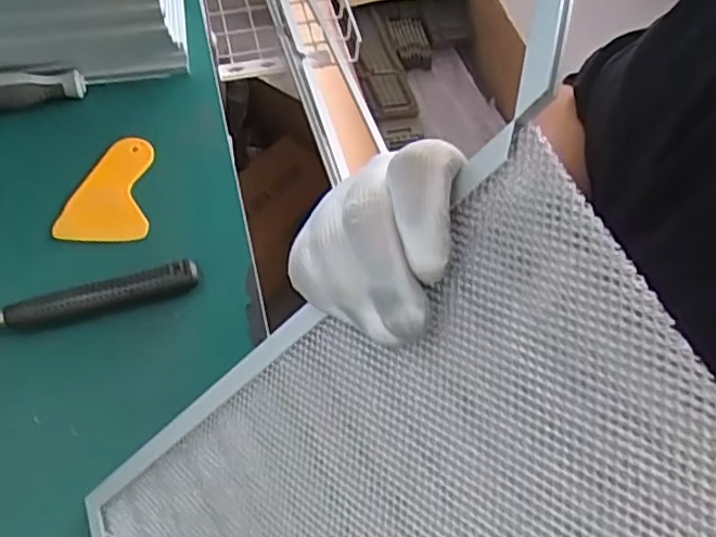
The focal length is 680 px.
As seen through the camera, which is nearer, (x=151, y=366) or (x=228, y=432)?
(x=228, y=432)

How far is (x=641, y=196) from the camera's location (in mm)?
288

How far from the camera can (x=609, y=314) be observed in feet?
0.737

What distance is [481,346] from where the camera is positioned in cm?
25.7

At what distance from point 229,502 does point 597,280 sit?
21.5 cm

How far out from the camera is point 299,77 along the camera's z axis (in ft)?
2.899

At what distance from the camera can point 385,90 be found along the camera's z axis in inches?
44.04

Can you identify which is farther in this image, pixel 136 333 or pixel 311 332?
pixel 136 333

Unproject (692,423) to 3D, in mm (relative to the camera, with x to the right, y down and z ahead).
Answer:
(101, 47, 207)

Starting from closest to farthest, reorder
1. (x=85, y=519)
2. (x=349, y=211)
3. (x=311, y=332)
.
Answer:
(x=349, y=211) → (x=311, y=332) → (x=85, y=519)

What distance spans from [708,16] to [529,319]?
14.5 centimetres

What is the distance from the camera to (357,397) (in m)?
0.294

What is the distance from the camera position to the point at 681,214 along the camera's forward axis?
0.265 m

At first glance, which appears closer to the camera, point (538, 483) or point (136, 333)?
point (538, 483)

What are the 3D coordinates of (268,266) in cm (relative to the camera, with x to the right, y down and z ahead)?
(-16.0, -0.4, 119.8)

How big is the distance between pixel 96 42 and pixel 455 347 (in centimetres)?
44.4

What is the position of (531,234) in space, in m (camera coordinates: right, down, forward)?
(0.062, -0.012, 0.244)

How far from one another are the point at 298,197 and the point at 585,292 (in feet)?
3.281

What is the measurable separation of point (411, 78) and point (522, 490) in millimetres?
1004

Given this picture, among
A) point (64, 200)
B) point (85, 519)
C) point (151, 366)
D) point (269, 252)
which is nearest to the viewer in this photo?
point (85, 519)

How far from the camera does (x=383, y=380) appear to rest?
0.287 metres

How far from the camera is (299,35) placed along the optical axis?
0.908 m

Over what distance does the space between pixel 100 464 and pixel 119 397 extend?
0.044m
